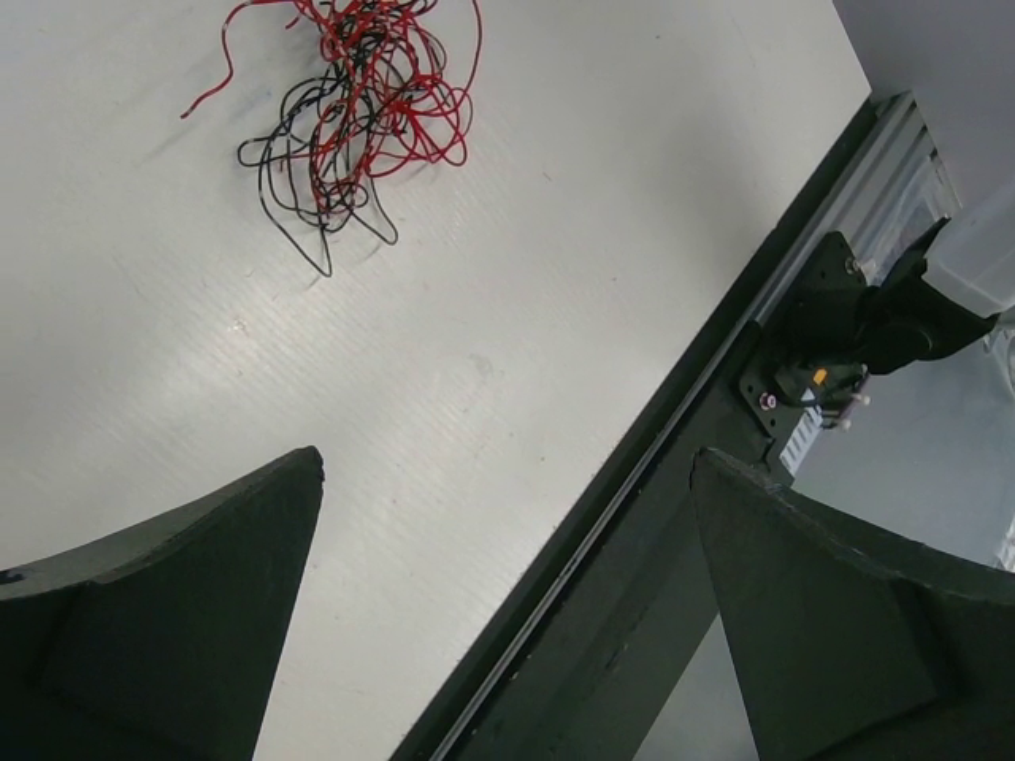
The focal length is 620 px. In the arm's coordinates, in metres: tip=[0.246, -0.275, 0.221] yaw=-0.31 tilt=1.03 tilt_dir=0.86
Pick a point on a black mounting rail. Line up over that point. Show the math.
Black mounting rail: pixel (635, 525)
Spot straight below the gripper: (296, 430)
Offset right in the image ≈ 0.235 m
Offset up in the image ≈ -0.072 m
Image right, in the arm's axes = (cos(yaw), sin(yaw)) = (cos(-0.31), sin(-0.31)) = (0.952, -0.305)
Image up, in the arm's axes = (-sin(yaw), cos(yaw)) = (0.305, 0.952)
Move = offset right · image right + offset up · image up = 0.235 · (0.952, -0.305) + (-0.072) · (0.305, 0.952) = (0.202, -0.140) m
New position = tip + move = (0.246, -0.275) + (0.202, -0.140) = (0.448, -0.415) m
Distance to move = √(0.202² + (-0.140)²) = 0.246 m
Lined up to begin with (within 0.02 m)? 0.246 ≥ 0.02, so no
